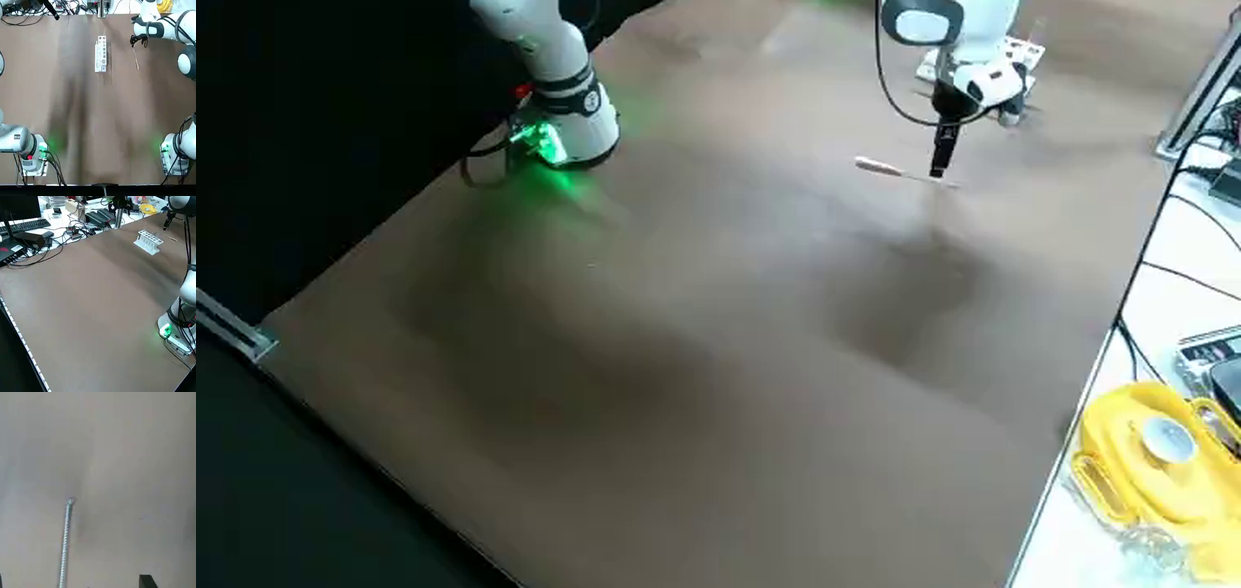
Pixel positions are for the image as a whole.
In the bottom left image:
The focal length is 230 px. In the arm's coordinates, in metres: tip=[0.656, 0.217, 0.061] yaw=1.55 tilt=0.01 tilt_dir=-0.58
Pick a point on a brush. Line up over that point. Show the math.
Brush: at (64, 549)
Spot straight below the gripper: (76, 549)
Gap right in the picture ≈ -0.011 m
Gap up in the picture ≈ 0.000 m
Picture right, in the arm's axes = (cos(yaw), sin(yaw)) = (cos(1.55), sin(1.55)) = (0.021, 1.000)
Picture up, in the arm's axes = (-sin(yaw), cos(yaw)) = (-1.000, 0.021)
Move = gap right × picture right + gap up × picture up = -0.011 × (0.021, 1.000) + 0.000 × (-1.000, 0.021) = (0.000, -0.011) m
Target = tip + move = (0.656, 0.217) + (0.000, -0.011) = (0.656, 0.206) m
Length of the move = √(0.000² + (-0.011)²) = 0.011 m
Lined up before moving (within 0.02 m)? 0.011 < 0.02, so yes
